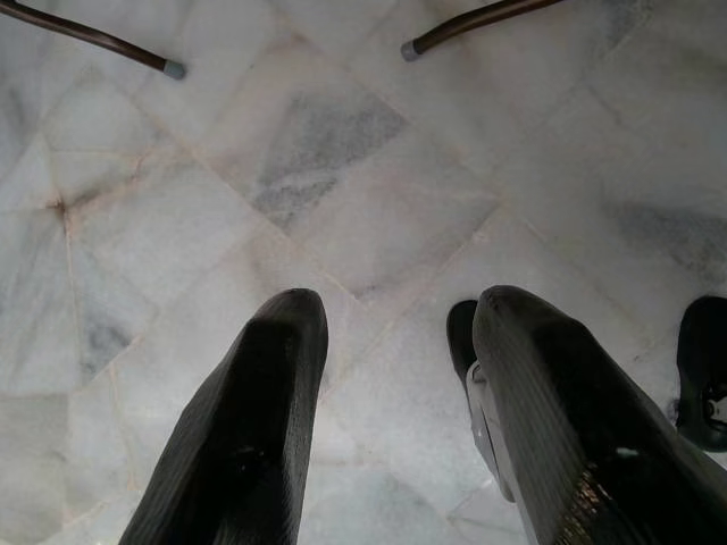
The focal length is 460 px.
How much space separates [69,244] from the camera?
31.49 inches

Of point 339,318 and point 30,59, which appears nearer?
point 339,318

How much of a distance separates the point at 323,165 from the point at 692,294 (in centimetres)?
55.5

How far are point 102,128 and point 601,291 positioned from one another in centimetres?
85.0

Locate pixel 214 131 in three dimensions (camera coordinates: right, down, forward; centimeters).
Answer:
(-24.9, -23.1, 75.5)

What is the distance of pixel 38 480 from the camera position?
0.798 m

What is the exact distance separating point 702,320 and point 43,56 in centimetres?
116.1

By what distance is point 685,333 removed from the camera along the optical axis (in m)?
0.624

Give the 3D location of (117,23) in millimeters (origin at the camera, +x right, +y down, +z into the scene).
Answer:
(-439, -441, 813)

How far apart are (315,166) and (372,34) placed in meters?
0.222

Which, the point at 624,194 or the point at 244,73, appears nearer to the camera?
the point at 624,194

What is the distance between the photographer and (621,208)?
0.642 metres

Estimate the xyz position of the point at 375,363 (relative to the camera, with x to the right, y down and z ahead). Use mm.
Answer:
(14, 136, 689)

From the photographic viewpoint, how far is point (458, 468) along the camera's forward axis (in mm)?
664

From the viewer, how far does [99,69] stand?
32.06 inches

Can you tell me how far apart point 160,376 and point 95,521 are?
0.906 ft

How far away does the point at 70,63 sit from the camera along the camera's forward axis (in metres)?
0.829

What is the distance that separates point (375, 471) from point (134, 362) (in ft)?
1.417

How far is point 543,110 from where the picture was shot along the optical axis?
26.18 inches

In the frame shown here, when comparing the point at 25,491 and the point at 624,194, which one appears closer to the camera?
the point at 624,194

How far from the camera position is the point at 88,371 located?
78.3 cm
